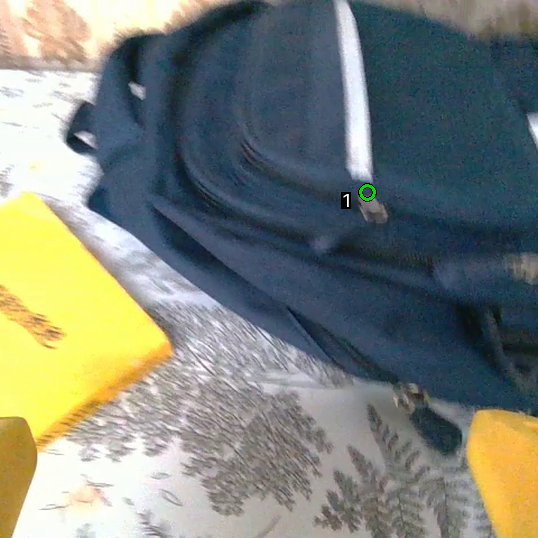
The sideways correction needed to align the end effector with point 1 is 5.0 cm right.
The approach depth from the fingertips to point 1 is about 10.9 cm.
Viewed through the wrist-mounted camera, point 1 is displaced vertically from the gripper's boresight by 2.3 cm up.
